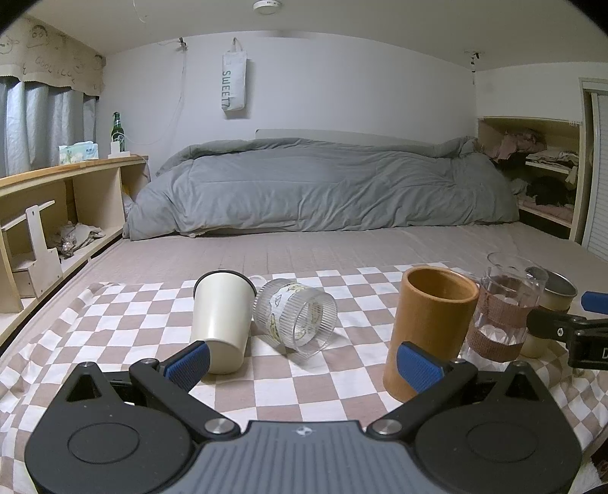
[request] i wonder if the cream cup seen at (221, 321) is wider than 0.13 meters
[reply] no
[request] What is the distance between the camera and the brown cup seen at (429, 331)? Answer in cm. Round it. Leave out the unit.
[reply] 21
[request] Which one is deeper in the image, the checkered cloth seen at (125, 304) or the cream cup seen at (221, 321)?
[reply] checkered cloth
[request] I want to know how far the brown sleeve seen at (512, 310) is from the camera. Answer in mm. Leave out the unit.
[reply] 227
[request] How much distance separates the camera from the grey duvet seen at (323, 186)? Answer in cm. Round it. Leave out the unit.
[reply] 108
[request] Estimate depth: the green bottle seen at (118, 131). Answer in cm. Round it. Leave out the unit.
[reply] 106
